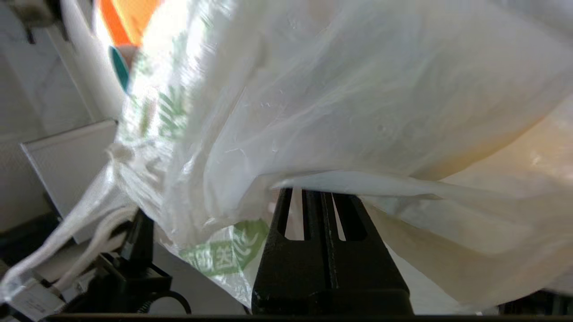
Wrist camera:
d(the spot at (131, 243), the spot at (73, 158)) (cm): 71.9
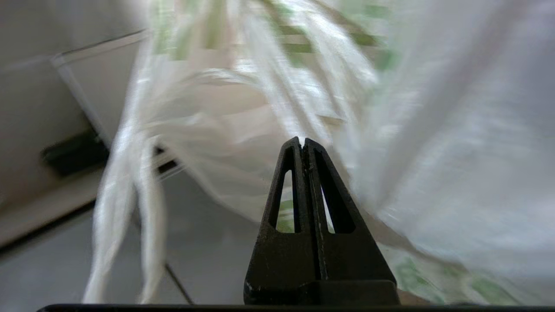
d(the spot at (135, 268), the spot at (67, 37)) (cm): 84.9
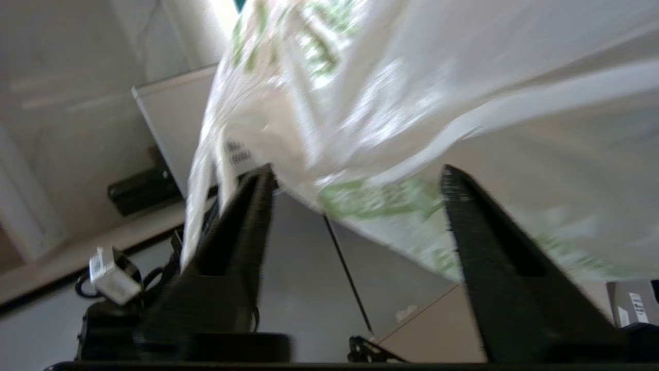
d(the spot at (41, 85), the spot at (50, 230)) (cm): 44.6
